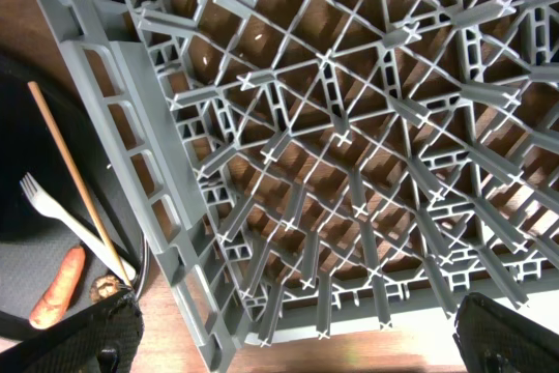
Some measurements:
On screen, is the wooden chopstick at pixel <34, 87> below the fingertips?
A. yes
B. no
B.

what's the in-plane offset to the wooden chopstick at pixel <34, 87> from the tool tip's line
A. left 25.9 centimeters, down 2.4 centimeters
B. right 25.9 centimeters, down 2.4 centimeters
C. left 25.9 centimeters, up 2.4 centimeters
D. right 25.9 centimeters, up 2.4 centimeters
C.

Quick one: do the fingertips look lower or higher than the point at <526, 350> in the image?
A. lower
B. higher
B.

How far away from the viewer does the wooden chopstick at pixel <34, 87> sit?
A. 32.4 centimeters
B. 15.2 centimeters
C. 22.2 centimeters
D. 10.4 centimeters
A.

